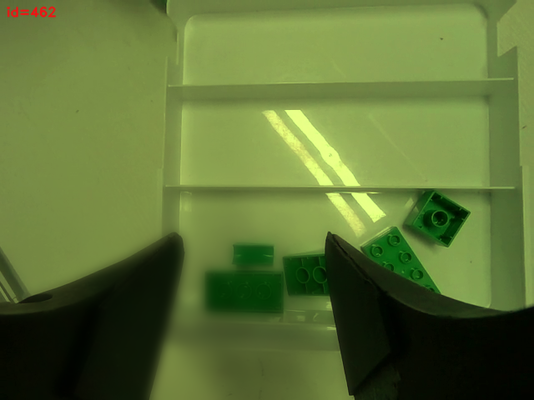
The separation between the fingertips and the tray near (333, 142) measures 157 mm.
